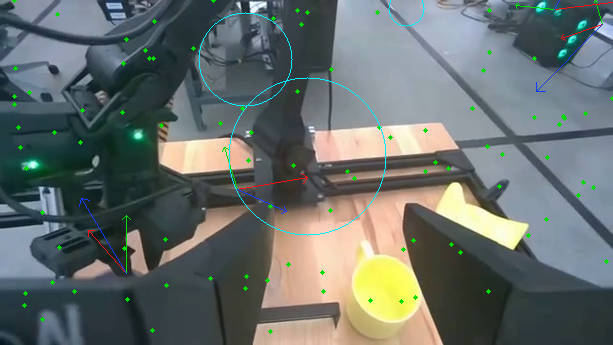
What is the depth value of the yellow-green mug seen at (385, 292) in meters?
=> Around 0.45 m.
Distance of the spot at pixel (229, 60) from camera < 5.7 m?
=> yes
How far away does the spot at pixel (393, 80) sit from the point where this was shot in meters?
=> Depth: 2.51 m.
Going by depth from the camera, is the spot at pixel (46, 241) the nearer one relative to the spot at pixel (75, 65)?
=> yes
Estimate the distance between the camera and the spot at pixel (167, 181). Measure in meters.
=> Close to 0.35 m.
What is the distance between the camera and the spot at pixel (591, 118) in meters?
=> Around 2.23 m.
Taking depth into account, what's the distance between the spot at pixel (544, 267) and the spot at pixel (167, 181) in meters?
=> I get 0.35 m.
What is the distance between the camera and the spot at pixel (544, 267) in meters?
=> It's about 0.07 m away.
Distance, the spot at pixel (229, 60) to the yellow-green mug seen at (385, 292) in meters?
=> Around 2.28 m.
